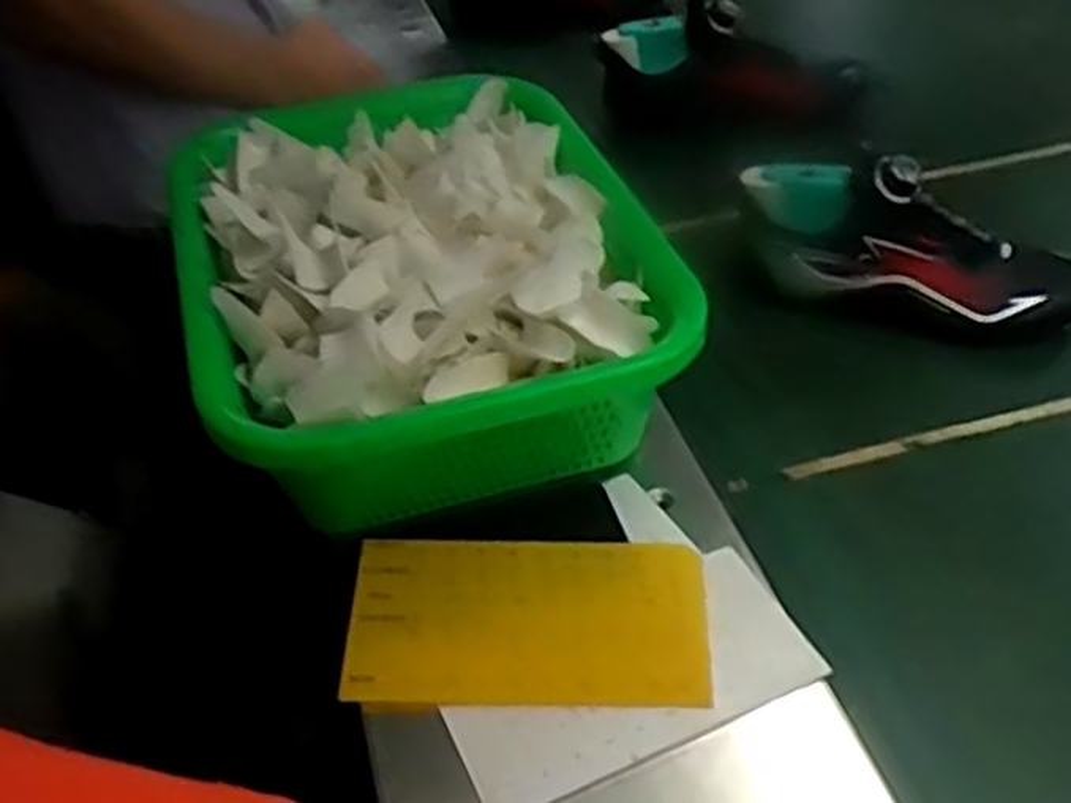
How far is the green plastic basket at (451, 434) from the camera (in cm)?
72.2
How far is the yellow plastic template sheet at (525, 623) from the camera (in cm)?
58.3
